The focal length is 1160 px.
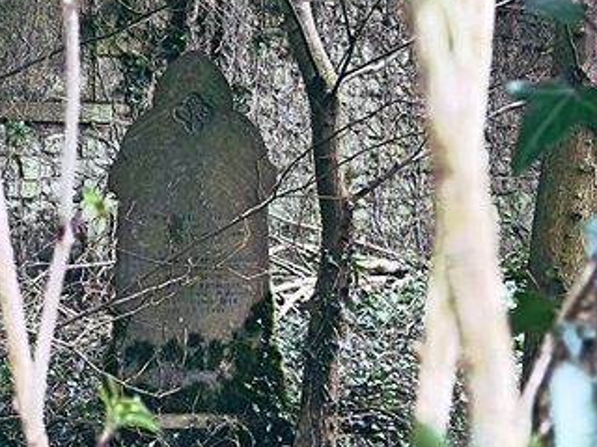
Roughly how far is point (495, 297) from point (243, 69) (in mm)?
6346

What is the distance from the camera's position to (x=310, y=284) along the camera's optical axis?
5.60 m

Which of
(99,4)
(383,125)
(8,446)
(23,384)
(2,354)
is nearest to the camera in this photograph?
(23,384)

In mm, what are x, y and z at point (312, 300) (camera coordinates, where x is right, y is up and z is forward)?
(47, -264, 3952)

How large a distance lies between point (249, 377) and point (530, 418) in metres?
3.89

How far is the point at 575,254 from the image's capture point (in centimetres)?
326

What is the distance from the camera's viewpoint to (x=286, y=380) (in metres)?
4.41

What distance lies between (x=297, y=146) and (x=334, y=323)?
10.2 feet

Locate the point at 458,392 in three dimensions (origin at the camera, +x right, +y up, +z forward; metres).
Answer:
(0.66, -0.71, 4.88)

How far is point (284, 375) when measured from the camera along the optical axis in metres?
4.39

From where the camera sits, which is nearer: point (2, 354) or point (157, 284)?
point (2, 354)

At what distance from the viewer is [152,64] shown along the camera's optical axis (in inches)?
250

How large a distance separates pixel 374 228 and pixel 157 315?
3129mm

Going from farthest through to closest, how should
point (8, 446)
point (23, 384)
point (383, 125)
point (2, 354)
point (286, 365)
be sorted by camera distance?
point (383, 125) > point (286, 365) > point (8, 446) > point (2, 354) > point (23, 384)

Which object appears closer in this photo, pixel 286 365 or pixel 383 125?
pixel 286 365

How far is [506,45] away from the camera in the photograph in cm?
715

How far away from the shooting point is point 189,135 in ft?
14.0

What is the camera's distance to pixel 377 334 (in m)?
5.54

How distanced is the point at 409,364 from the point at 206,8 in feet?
7.56

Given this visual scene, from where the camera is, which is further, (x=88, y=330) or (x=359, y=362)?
(x=359, y=362)

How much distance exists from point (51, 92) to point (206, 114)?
78.4 inches

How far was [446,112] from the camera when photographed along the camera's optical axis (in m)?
0.34

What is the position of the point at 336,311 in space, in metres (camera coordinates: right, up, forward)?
(0.13, -0.30, 3.88)
